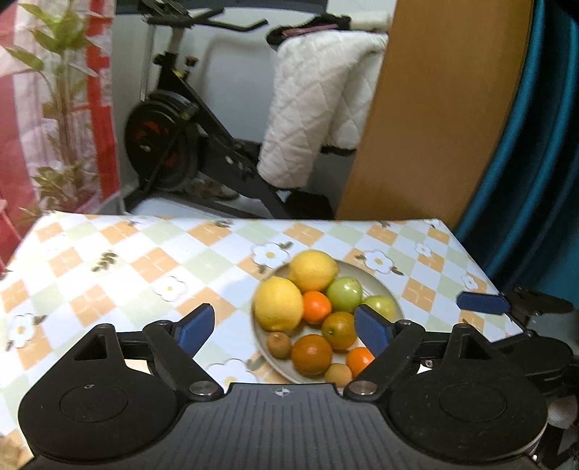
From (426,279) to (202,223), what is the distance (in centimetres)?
40.0

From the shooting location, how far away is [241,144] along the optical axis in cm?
83.7

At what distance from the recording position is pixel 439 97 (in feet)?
1.450

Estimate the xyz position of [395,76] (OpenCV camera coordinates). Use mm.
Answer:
(236, -352, 449)

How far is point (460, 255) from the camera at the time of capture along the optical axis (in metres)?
0.489

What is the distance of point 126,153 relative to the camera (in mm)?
1178

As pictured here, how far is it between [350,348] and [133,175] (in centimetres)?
143.9

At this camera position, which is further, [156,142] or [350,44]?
[156,142]

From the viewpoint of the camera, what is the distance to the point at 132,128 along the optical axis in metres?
1.073

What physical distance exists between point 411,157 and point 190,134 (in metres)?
0.869

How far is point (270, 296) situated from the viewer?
0.285 m

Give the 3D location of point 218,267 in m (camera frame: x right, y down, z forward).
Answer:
(-0.090, 0.032, 0.377)

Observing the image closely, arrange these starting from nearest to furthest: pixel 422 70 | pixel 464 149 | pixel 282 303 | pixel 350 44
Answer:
pixel 282 303 → pixel 422 70 → pixel 464 149 → pixel 350 44

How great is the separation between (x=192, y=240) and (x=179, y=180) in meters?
0.897

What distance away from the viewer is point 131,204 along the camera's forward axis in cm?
118.6

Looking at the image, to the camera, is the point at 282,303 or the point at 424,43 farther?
the point at 424,43

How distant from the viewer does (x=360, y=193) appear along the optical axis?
64.8cm
